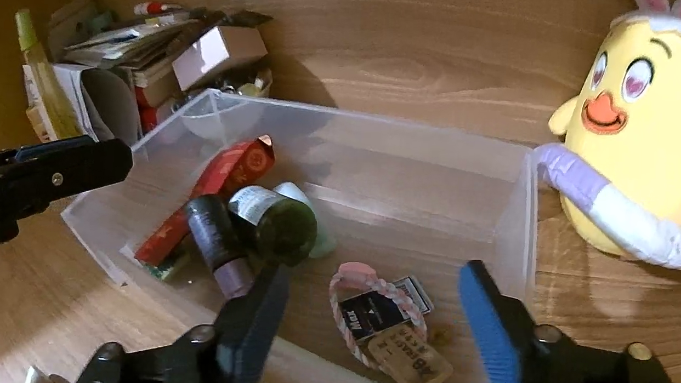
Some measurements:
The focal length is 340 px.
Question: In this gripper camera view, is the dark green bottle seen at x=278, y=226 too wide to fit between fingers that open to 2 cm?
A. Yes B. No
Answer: A

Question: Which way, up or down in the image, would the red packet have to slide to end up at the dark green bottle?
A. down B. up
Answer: A

